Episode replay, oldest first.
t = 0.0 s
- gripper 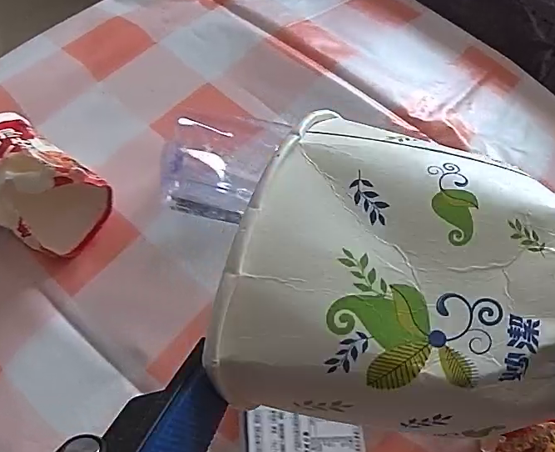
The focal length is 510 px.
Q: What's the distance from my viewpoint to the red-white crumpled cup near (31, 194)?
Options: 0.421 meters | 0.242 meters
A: 0.242 meters
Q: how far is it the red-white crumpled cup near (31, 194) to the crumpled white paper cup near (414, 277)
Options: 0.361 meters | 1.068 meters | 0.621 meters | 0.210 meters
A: 0.210 meters
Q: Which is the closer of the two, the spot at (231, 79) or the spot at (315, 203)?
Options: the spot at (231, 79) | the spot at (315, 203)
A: the spot at (315, 203)
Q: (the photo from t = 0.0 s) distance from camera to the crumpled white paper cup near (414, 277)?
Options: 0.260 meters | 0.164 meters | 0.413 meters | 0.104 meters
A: 0.104 meters
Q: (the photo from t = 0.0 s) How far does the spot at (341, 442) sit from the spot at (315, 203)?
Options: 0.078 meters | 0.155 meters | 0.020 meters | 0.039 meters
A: 0.155 meters
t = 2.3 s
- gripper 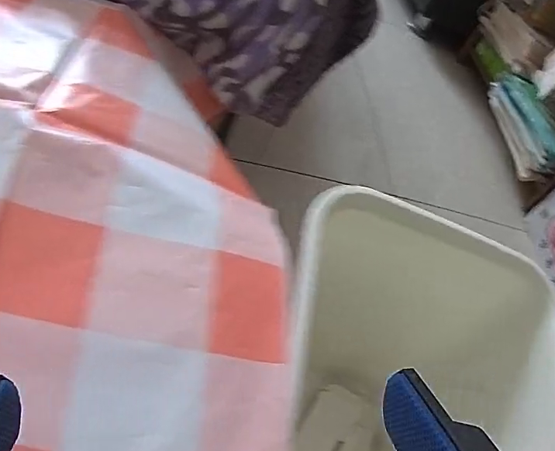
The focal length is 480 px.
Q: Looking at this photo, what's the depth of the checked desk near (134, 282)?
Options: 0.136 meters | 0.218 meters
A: 0.218 meters
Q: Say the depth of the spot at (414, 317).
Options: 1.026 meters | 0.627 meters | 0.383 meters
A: 0.383 meters
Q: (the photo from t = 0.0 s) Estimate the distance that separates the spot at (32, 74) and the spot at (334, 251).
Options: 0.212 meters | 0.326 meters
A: 0.326 meters
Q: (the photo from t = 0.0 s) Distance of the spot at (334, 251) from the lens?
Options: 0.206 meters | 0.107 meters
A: 0.107 meters
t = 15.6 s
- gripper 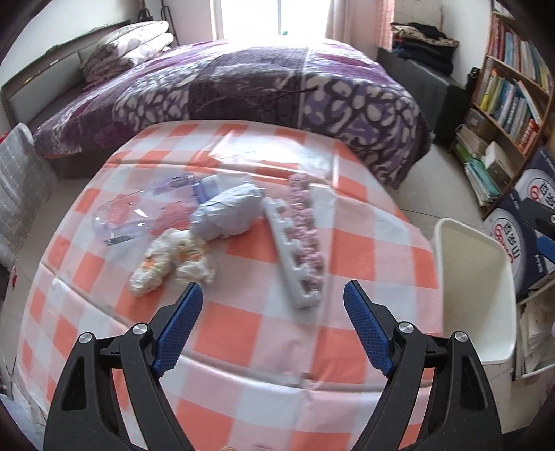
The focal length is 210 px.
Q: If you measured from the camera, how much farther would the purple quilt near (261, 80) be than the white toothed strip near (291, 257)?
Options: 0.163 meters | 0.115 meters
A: 0.163 meters
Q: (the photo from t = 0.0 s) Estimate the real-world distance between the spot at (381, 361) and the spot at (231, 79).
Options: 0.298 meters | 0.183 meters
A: 0.298 meters
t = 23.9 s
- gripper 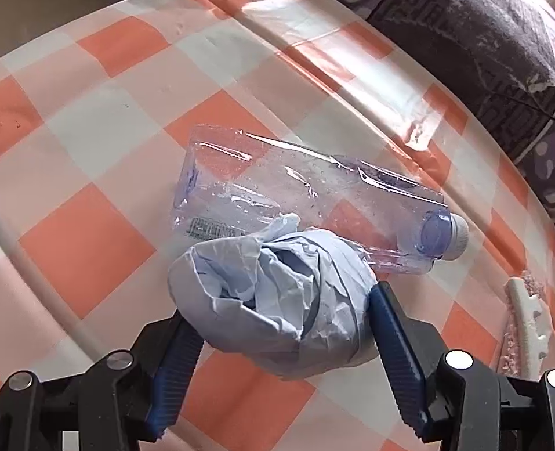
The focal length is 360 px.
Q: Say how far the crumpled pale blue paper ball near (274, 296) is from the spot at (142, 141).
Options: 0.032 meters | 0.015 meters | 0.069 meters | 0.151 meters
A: 0.151 meters
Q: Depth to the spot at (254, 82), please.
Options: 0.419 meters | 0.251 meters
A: 0.251 meters
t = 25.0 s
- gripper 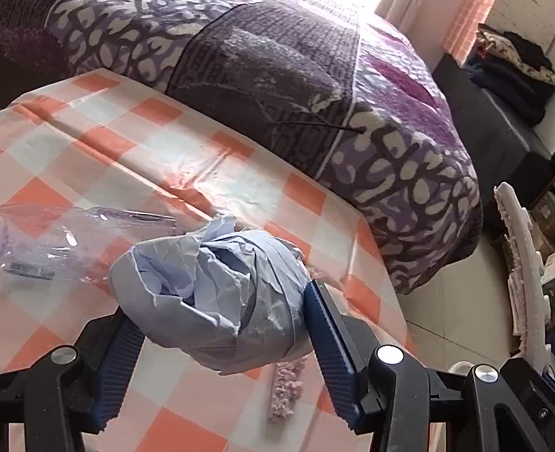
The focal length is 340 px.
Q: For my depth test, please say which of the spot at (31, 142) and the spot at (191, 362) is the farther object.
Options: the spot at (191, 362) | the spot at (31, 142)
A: the spot at (31, 142)
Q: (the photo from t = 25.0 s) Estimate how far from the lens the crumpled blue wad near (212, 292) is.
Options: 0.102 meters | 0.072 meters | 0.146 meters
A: 0.102 meters
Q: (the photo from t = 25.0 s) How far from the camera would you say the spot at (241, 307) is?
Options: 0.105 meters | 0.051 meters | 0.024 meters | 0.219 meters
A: 0.105 meters
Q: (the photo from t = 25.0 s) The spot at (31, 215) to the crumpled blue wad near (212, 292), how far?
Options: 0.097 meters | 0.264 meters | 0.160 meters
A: 0.264 meters
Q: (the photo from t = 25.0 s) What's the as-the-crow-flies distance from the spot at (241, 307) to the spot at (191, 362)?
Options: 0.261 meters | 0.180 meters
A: 0.180 meters
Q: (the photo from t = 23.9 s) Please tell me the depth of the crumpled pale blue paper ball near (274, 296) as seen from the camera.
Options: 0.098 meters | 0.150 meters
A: 0.098 meters
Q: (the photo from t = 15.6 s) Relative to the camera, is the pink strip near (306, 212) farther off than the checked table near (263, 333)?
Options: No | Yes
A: Yes
